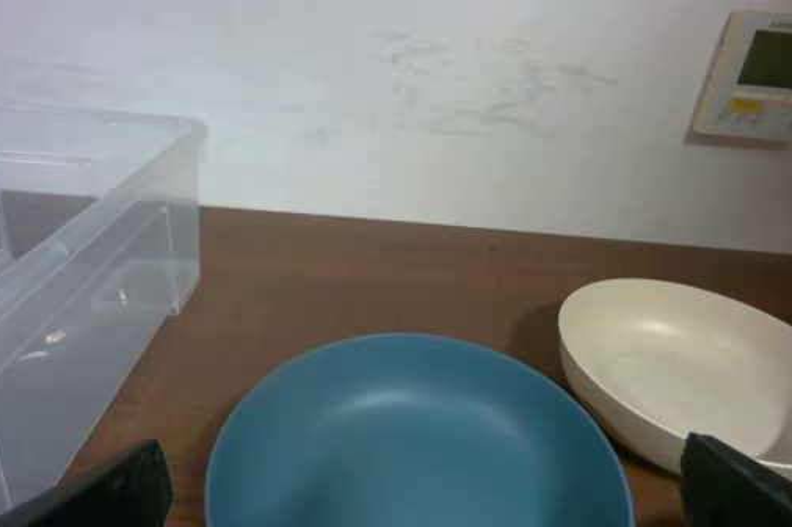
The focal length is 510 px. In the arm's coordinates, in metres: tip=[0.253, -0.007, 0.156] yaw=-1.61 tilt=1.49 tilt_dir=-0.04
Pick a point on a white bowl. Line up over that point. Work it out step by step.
White bowl: pixel (687, 363)
Spot straight below the gripper: below the image
Offset right in the image ≈ 0.239 m
Offset up in the image ≈ 0.267 m
Image right, in the arm's axes = (cos(yaw), sin(yaw)) = (cos(-1.61), sin(-1.61)) = (-0.039, -0.999)
Image up, in the arm's axes = (-sin(yaw), cos(yaw)) = (0.999, -0.039)
Move = offset right * image right + offset up * image up = 0.239 * (-0.039, -0.999) + 0.267 * (0.999, -0.039) = (0.257, -0.249) m
Target = tip + move = (0.253, -0.007) + (0.257, -0.249) = (0.510, -0.256) m
Distance to move = sqrt(0.257^2 + (-0.249)^2) = 0.358 m
Lined up before moving (within 0.02 m)? 0.358 >= 0.02, so no
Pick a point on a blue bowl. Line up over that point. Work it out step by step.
Blue bowl: pixel (408, 454)
Spot straight below the gripper: below the image
Offset right in the image ≈ 0.011 m
Offset up in the image ≈ 0.152 m
Image right, in the arm's axes = (cos(yaw), sin(yaw)) = (cos(-1.61), sin(-1.61)) = (-0.039, -0.999)
Image up, in the arm's axes = (-sin(yaw), cos(yaw)) = (0.999, -0.039)
Move = offset right * image right + offset up * image up = 0.011 * (-0.039, -0.999) + 0.152 * (0.999, -0.039) = (0.151, -0.017) m
Target = tip + move = (0.253, -0.007) + (0.151, -0.017) = (0.404, -0.024) m
Distance to move = sqrt(0.151^2 + (-0.017)^2) = 0.152 m
Lined up before moving (within 0.02 m)? 0.152 >= 0.02, so no
